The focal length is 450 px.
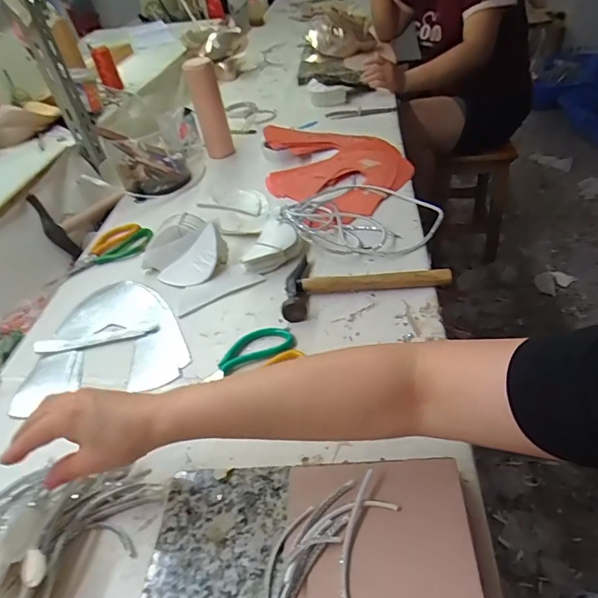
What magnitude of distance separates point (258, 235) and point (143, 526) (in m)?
0.500

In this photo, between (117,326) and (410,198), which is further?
(410,198)

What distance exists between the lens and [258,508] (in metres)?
0.409

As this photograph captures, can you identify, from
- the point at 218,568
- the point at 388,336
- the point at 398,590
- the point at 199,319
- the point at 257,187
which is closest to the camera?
the point at 398,590

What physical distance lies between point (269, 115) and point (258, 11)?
46.08 inches

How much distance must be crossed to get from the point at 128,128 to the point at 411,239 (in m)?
0.760

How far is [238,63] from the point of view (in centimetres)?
154.9

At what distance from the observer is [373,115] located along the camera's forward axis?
3.843 feet

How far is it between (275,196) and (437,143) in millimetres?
764

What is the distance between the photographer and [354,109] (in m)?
1.195

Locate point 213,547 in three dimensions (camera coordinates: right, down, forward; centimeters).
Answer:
(-7.5, 22.0, 38.8)

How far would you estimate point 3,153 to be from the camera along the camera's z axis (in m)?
0.998

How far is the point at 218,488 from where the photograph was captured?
0.429 meters

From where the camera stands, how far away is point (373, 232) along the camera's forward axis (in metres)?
0.766

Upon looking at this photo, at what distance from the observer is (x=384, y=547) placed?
36.3 cm

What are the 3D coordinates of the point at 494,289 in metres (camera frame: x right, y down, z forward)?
(0.747, -0.034, 1.684)

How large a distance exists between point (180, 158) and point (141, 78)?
80.9 cm

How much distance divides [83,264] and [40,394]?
27.8cm

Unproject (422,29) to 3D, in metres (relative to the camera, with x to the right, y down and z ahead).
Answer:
(0.397, -0.851, 1.480)

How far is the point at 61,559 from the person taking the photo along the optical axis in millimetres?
425

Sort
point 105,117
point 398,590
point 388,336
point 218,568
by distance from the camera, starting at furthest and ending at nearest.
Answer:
point 105,117 > point 388,336 > point 218,568 > point 398,590

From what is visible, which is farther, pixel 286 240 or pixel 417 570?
pixel 286 240

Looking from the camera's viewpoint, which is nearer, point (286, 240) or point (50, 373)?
point (50, 373)
